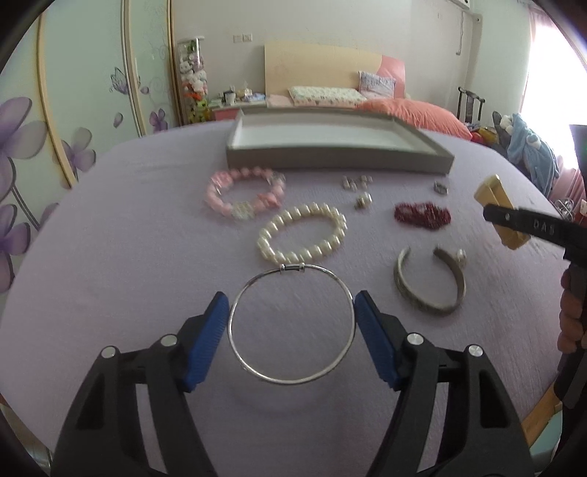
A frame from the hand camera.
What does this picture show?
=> Bracelets and other small jewellery-like items lie on a greyish table with a pale tray at the back, while a black two-fingered gripper reaches in from the front and another comes in from the right.
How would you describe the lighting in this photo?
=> The scene is brightly lit, with strong light coming in at the right edge.
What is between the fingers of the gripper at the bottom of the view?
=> A thin silver hoop
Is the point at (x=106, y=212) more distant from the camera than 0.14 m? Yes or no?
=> yes
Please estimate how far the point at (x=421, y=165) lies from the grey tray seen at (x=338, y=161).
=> 0.129 m
